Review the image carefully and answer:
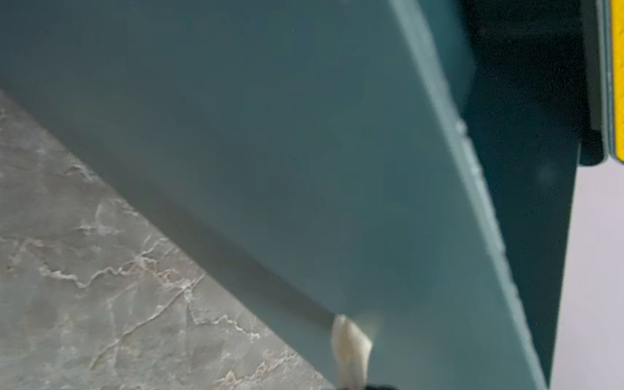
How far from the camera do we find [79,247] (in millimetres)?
177

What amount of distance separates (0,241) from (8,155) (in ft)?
0.079

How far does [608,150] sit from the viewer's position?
18.8cm

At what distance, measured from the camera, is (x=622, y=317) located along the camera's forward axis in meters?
0.688

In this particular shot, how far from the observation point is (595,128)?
191 mm

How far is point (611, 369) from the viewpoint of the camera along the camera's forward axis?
685mm

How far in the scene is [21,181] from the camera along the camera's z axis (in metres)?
0.159

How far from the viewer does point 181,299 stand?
21.7 centimetres

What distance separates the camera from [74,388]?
18.3cm

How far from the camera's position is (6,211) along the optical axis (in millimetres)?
157

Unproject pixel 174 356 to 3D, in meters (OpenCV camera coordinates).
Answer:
(-0.056, 0.061, 0.218)

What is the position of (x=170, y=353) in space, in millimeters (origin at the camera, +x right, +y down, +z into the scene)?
(-57, 60, 216)

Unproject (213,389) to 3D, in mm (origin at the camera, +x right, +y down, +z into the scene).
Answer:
(-44, 81, 238)
